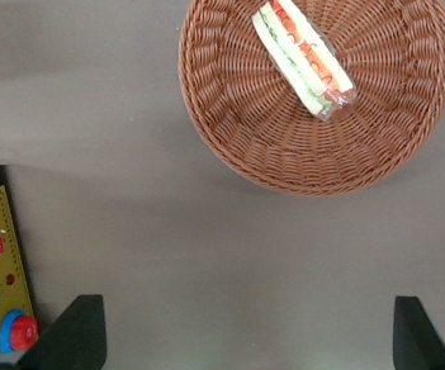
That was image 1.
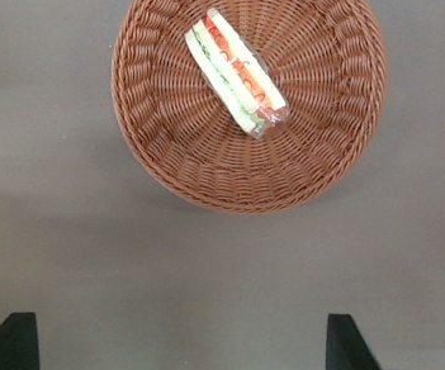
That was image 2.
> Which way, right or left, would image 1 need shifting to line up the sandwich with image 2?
Left.
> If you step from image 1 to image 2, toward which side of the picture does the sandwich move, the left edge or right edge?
Left edge.
